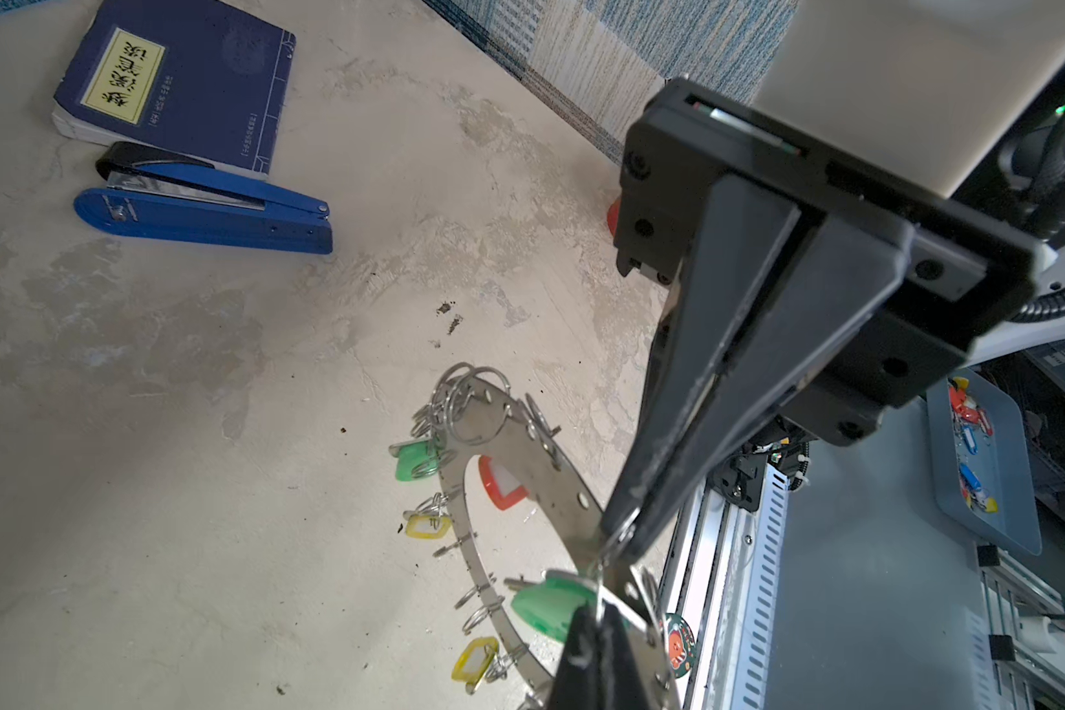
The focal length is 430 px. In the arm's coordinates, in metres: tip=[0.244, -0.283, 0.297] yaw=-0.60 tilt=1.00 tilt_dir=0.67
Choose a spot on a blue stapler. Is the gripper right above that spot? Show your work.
Blue stapler: pixel (198, 209)
Going straight down, the gripper lands at: (589, 625)
Error right in the image: about -0.211 m
Error up in the image: about 0.259 m
Image right, in the arm's axes = (cos(yaw), sin(yaw)) = (cos(-0.60), sin(-0.60)) = (0.825, -0.565)
Image up, in the arm's axes = (-sin(yaw), cos(yaw)) = (0.565, 0.825)
Move = error right * image right + error up * image up = -0.211 * (0.825, -0.565) + 0.259 * (0.565, 0.825) = (-0.028, 0.333) m
Target = tip + move = (0.244, -0.283) + (-0.028, 0.333) = (0.216, 0.050) m
Length of the move = sqrt((-0.028)^2 + 0.333^2) = 0.334 m
Lined up (within 0.02 m)? 0.334 >= 0.02, so no
